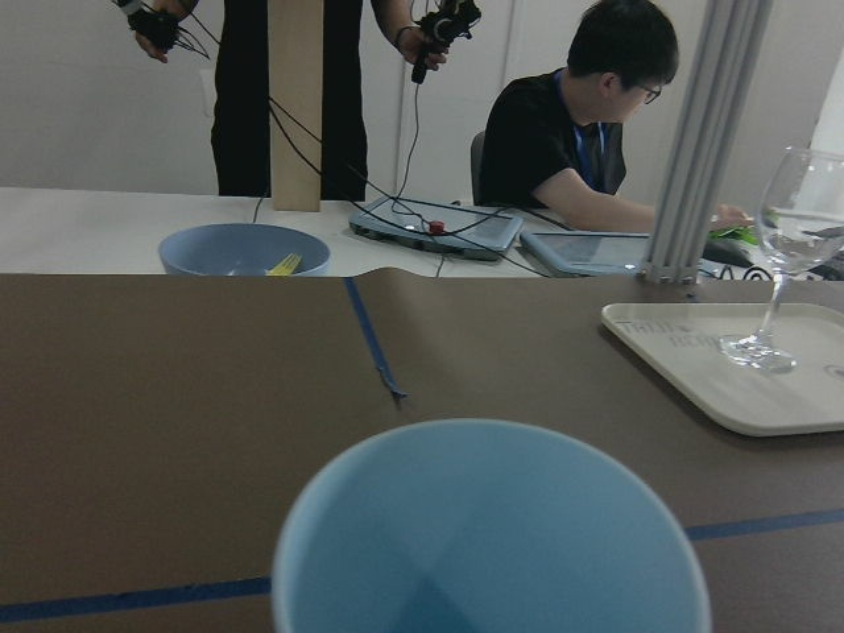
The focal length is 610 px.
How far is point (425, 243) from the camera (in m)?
1.066
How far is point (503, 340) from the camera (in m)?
0.570
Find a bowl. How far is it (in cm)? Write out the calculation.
Pixel: (212, 249)
Edges: (158, 249), (327, 249)
Apparent size = 327 - 158 = 169 px
Actual size ≈ 19.5 cm
Distance from the camera = focal length · actual size / apparent size = 610 · 19.5 / 169 = 70.4 cm
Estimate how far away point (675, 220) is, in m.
0.713
